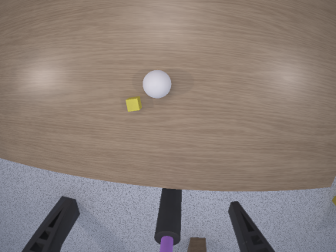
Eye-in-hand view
I want to know how far the ball located at (156, 84) is from the camera.
Options: 533 mm | 774 mm | 368 mm
=> 368 mm
How far from the camera would you say the cube located at (133, 103) is?
Options: 213 mm | 417 mm
=> 417 mm
depth from camera for point (242, 82)
Options: 701 mm | 410 mm
=> 410 mm
How much distance separates the camera from point (198, 153)?
Options: 478 mm | 273 mm
=> 478 mm
